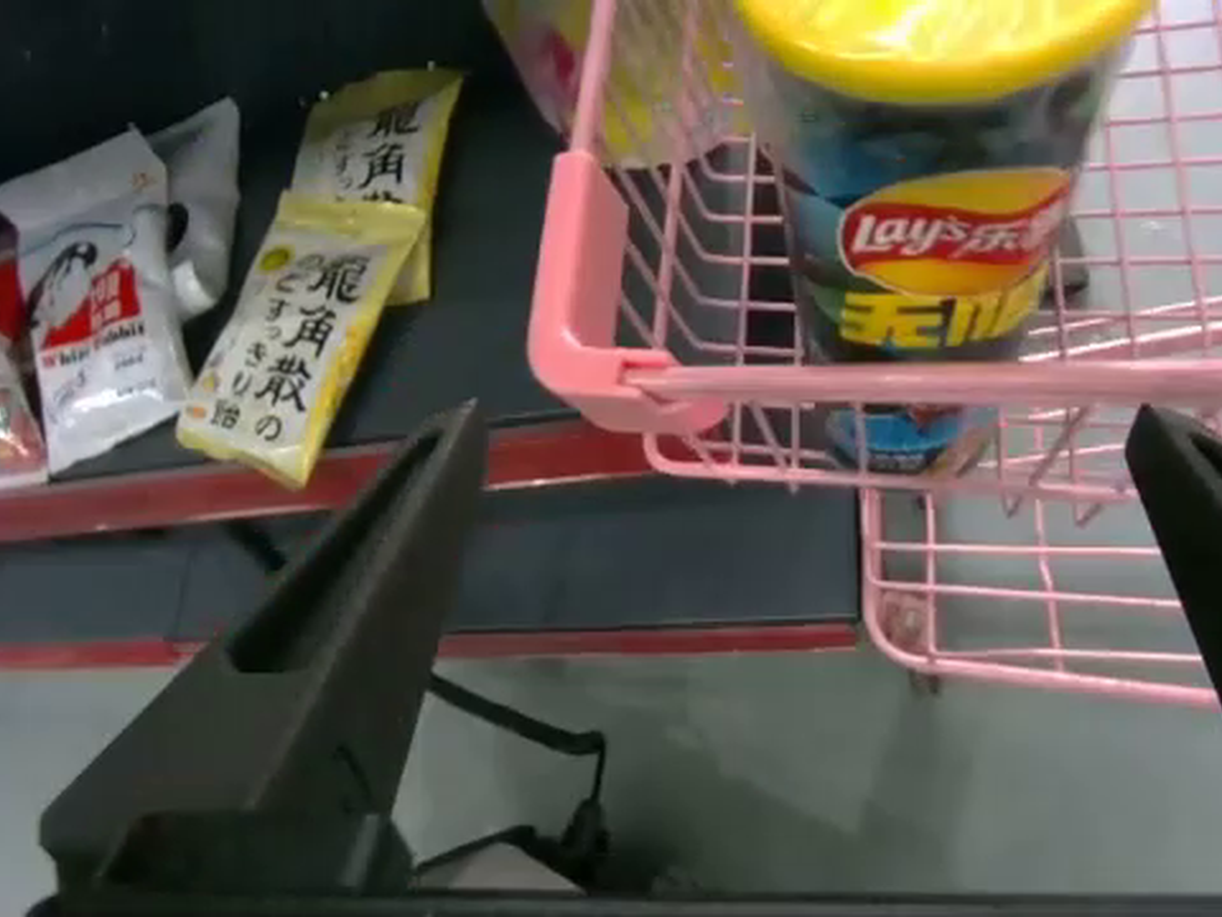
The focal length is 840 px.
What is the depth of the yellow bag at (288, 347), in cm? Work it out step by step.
Actual span ≈ 18.9 cm
Edge pixels: (237, 459), (356, 202)
Apparent span = √((356 - 237)² + (459 - 202)²) = 283 px
Depth = focal length · actual span / apparent span = 840 · 18.9 / 283 = 56.1 cm
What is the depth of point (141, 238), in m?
0.58
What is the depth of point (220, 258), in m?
0.61
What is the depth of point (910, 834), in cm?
84.1
